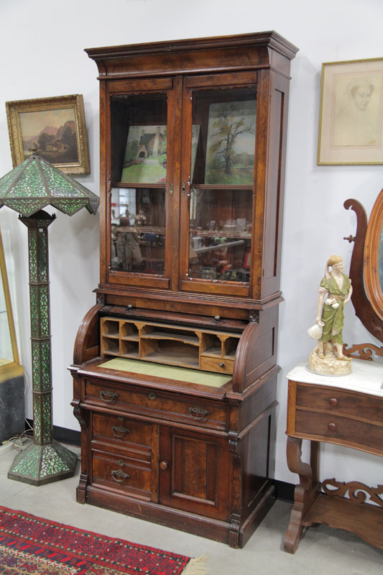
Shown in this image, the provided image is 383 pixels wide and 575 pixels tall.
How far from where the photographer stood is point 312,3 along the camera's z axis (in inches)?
112

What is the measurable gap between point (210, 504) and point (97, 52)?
2.39 meters

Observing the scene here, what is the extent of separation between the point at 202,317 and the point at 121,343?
0.55 m

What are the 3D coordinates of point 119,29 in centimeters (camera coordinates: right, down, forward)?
(-43, -156, 339)

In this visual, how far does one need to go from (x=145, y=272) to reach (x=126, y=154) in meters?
0.65

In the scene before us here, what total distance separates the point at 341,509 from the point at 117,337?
1.50 m

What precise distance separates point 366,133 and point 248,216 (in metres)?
0.72

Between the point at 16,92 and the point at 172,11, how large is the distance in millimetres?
1255

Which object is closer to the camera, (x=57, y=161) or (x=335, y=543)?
(x=335, y=543)

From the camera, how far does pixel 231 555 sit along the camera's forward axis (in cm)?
271

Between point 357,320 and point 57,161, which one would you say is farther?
point 57,161

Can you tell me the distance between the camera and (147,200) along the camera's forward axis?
303cm

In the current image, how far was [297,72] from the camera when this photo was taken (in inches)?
115

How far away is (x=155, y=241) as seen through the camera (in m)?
3.01

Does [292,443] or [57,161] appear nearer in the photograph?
[292,443]

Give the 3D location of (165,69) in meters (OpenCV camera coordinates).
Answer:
(-0.13, -1.10, 2.83)

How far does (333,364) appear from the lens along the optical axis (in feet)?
8.63

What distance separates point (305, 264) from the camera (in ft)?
9.95

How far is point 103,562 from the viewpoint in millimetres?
2641

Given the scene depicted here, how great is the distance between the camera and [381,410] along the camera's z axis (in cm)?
243

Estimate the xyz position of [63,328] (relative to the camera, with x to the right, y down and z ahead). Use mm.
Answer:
(-882, 280, 3879)
